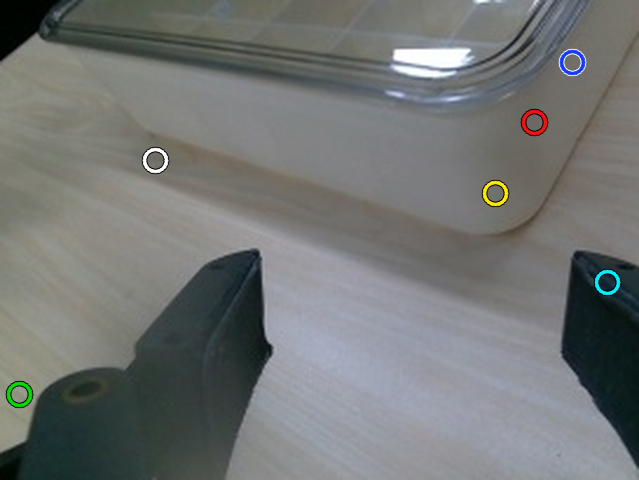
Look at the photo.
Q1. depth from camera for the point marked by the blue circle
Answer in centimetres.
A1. approximately 16.8 centimeters

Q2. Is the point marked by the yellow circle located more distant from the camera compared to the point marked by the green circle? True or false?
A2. false

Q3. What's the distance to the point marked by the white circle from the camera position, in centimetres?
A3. approximately 33.5 centimeters

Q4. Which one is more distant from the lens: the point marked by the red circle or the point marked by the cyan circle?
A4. the point marked by the red circle

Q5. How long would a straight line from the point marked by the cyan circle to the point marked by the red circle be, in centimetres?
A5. approximately 9.3 centimeters

